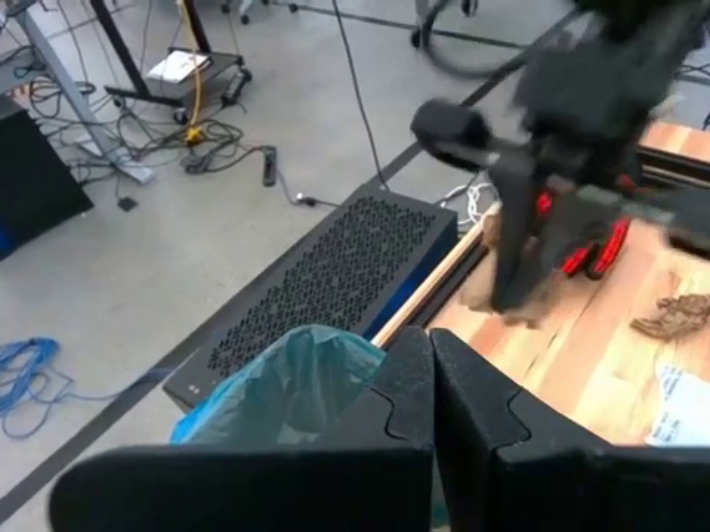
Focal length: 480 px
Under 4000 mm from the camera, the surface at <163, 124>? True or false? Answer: true
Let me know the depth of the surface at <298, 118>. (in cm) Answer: approximately 249 cm
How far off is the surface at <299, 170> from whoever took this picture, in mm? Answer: approximately 2179 mm
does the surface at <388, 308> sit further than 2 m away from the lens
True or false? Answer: false
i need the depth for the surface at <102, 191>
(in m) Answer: approximately 2.28 m
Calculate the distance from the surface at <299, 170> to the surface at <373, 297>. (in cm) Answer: approximately 143 cm
